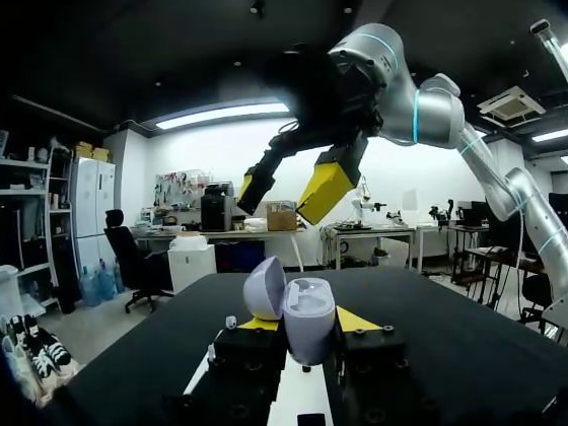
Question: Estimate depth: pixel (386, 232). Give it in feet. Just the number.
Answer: 7.1

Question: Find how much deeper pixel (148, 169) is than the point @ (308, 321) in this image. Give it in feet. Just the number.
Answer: 10.7

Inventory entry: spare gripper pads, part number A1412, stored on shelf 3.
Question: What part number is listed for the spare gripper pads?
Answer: A1412

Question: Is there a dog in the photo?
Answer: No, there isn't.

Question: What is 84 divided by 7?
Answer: 84 divided by 7 is 12.

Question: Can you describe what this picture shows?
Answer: A wide-angle view of a workshop shows a pale purple, rounded object in front of a gripper over a dark tabletop, with a white robot arm with a black and yellow gripper above and workbenches behind.

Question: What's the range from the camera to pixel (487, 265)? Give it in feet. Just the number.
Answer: 2.4

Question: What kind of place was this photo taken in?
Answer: It was taken indoors, in a workshop or lab with workbenches and shelves.

